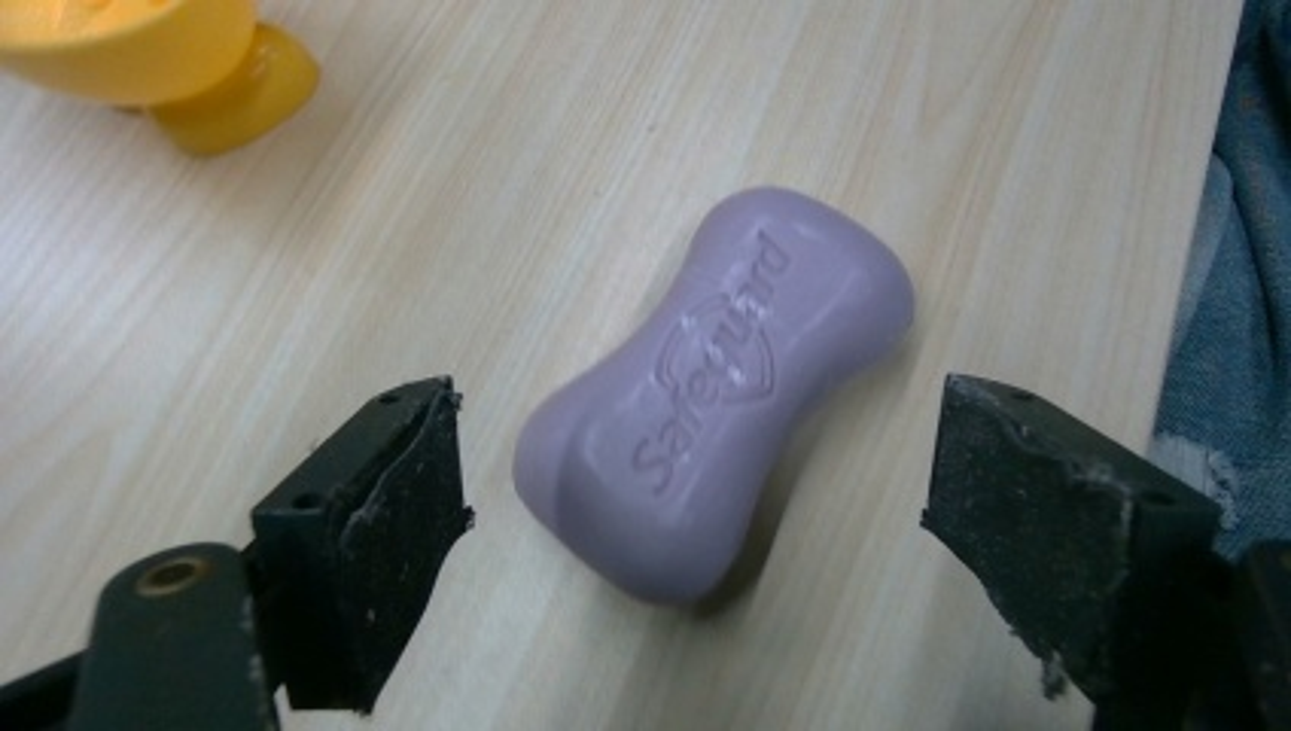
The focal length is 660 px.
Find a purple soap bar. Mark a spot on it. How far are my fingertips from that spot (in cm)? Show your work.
Where the fingertips would meet: pixel (702, 409), depth: about 11.4 cm
Purple soap bar: pixel (653, 443), depth: about 12.2 cm
Ahead = object depth - fingertip depth = 12.2 - 11.4 = 0.8 cm
Right of the fingertips: about -0.8 cm
Down from the fingertips: about 0.7 cm
Total distance = sqrt(ahead^2 + right^2 + down^2) = sqrt(0.8^2 + (-0.8)^2 + 0.7^2) = 1.3 cm
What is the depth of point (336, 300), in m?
0.178
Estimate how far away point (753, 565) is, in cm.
14.4
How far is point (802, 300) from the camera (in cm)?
12.8
